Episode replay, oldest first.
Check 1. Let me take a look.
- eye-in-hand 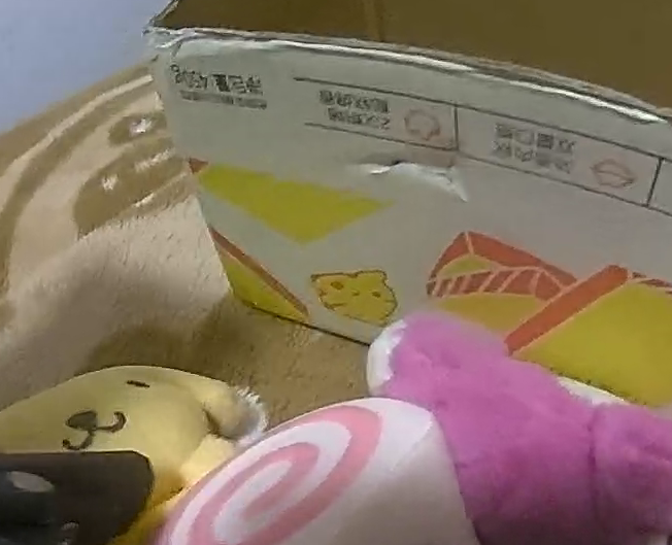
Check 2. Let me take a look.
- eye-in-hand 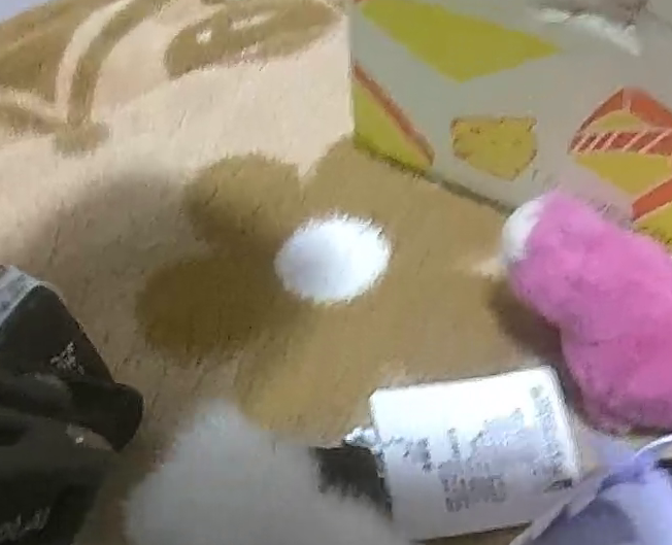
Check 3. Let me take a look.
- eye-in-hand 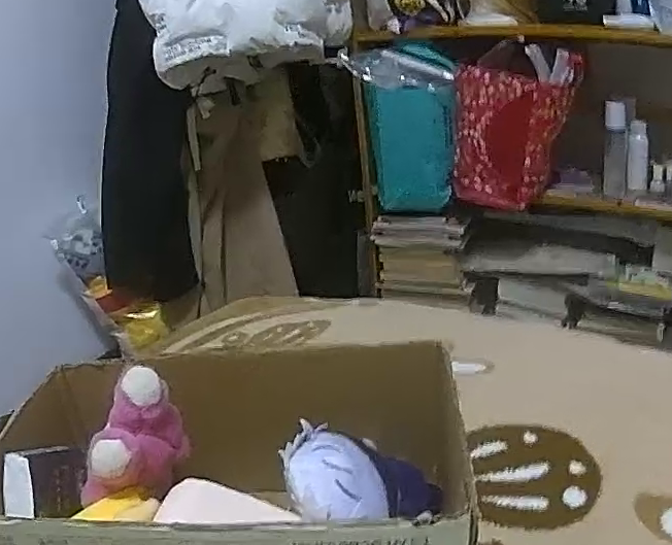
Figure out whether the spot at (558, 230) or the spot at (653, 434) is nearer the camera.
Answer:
The spot at (653, 434), by the look of it.
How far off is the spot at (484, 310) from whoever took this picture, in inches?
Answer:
Its depth is about 52.7 inches.
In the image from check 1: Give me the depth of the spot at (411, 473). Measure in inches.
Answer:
The camera is 4.5 inches from the spot at (411, 473).
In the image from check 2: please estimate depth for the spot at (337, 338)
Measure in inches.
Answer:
I'd say 6.9 inches.
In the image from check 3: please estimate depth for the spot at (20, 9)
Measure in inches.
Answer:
That's 46.5 inches.
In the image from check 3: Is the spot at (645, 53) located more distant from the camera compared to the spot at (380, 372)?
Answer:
Yes.
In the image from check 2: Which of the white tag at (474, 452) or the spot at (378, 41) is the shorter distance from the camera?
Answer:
The white tag at (474, 452), by the look of it.
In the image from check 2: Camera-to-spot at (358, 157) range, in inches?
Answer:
About 8.8 inches.
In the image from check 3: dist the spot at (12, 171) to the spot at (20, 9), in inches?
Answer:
About 14.5 inches.
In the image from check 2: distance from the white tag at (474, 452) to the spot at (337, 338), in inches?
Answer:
Somewhere around 1.9 inches.
